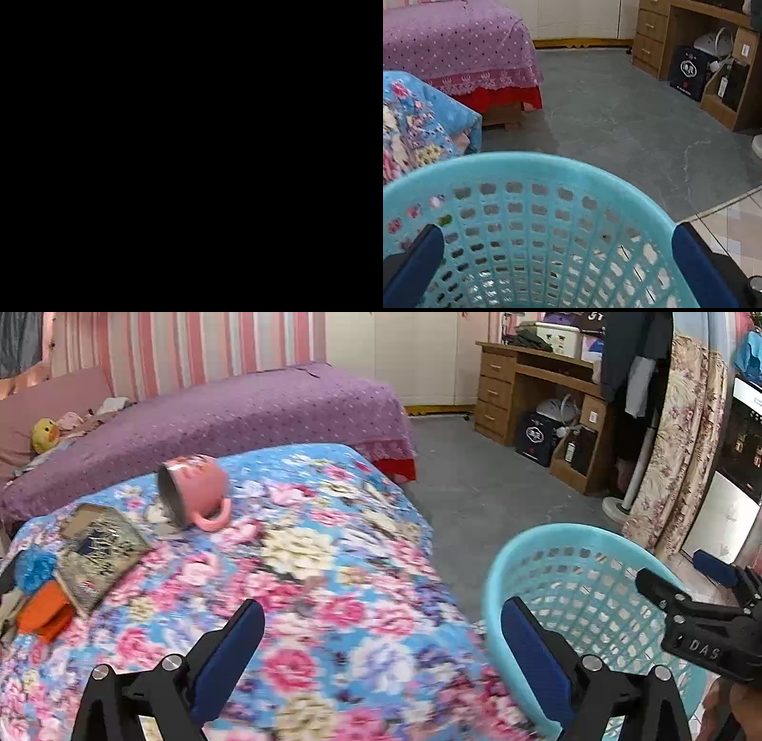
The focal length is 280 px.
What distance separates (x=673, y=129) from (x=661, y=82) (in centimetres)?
66.8

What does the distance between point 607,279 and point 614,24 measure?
2.633 m

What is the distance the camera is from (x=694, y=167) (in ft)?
3.570

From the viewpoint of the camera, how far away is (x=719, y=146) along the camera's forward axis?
1.234 m

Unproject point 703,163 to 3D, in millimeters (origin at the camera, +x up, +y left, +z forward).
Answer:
(-45, -559, 1112)

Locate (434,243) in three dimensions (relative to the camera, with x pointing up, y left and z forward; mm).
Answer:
(-35, 52, 96)

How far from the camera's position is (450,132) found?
0.478 m

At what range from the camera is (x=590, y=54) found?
2.354 metres

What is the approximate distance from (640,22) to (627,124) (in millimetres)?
1102

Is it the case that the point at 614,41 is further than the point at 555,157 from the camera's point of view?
Yes

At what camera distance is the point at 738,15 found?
1.132 m

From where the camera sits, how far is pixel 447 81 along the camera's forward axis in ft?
3.072

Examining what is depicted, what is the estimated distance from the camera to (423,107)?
0.388 m

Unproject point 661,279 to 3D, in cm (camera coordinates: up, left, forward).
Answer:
(-8.8, -6.4, 17.8)

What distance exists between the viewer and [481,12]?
1.051 m

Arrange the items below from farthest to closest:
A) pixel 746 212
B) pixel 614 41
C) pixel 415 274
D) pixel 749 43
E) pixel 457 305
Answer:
pixel 614 41, pixel 749 43, pixel 746 212, pixel 457 305, pixel 415 274

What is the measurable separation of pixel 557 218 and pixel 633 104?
137.3cm

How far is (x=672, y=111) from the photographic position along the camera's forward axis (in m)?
1.507

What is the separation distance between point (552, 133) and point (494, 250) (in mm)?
975

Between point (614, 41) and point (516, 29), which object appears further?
point (614, 41)

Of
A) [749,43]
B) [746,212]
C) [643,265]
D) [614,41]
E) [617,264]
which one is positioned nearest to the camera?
[643,265]

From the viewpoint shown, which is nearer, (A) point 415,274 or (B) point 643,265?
(A) point 415,274

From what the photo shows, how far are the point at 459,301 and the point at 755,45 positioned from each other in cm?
149.9
